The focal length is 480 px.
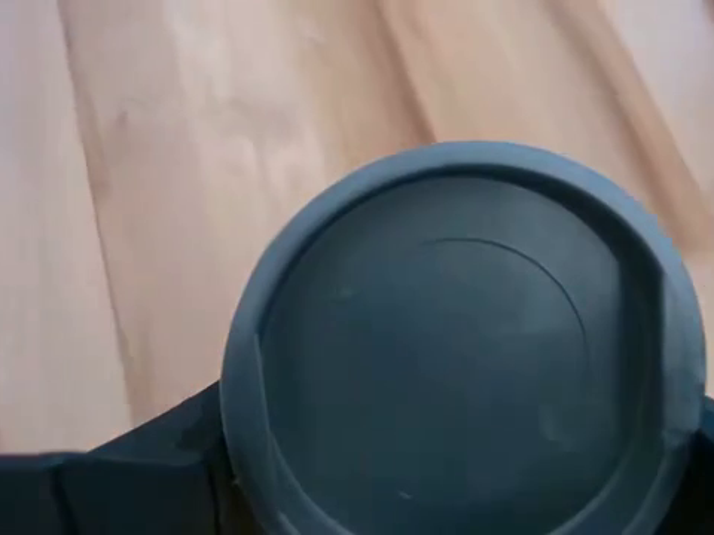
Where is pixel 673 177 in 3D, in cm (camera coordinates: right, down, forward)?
(12.2, -3.5, 17.8)

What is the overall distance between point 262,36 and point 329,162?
0.065 m

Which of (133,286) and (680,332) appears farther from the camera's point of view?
(133,286)

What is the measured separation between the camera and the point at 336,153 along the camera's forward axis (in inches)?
7.45

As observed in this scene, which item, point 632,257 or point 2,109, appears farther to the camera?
point 2,109

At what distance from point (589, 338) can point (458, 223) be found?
0.087 feet

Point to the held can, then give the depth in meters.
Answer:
[463,342], 0.073 meters

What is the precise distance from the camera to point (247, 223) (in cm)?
18.5

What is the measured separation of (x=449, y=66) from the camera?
0.195 metres

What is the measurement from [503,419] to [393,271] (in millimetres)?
28

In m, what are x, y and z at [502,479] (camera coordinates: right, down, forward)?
(0.022, 0.032, 0.072)

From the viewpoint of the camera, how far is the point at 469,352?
0.073 meters

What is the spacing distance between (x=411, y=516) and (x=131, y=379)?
13.3 cm

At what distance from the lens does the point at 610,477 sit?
69mm

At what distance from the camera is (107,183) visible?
0.193 metres

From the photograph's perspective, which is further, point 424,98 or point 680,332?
point 424,98

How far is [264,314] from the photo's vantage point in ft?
0.237

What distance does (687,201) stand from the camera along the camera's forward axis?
17.5cm
